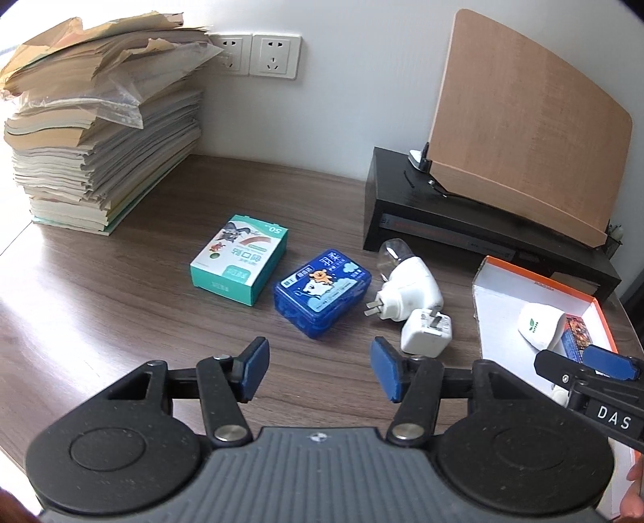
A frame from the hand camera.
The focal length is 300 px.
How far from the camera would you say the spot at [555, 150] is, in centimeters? 31.9 cm
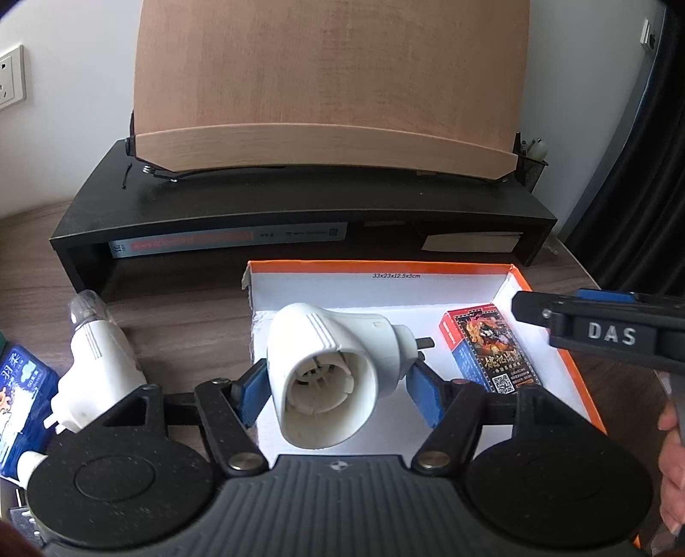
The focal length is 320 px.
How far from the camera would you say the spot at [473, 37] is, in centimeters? 22.2 cm
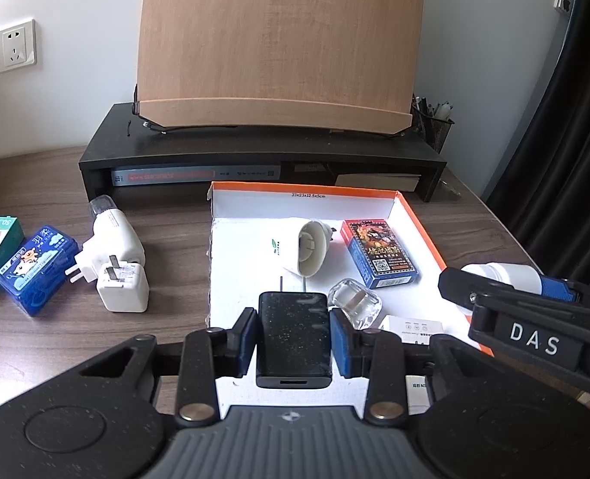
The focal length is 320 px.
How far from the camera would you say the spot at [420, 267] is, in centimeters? 33.7 cm
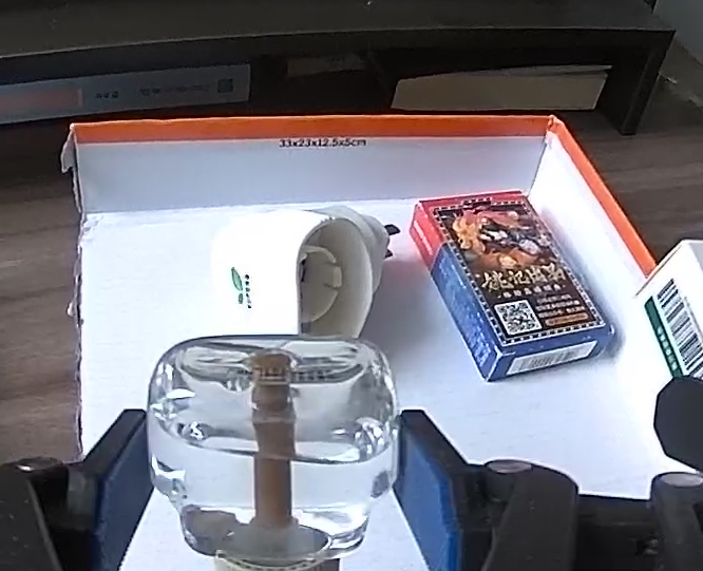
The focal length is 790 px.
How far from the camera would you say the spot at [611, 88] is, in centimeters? 45.8 cm
